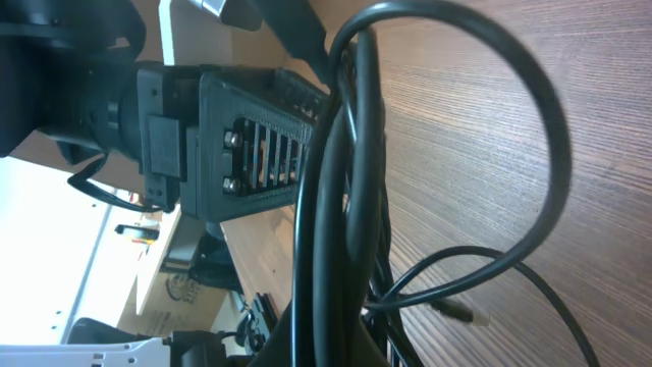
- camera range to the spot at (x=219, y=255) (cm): 215.6
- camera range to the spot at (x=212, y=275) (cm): 218.0
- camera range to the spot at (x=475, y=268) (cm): 27.7
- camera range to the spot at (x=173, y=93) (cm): 13.4
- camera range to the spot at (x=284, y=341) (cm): 6.2
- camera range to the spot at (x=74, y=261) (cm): 221.6
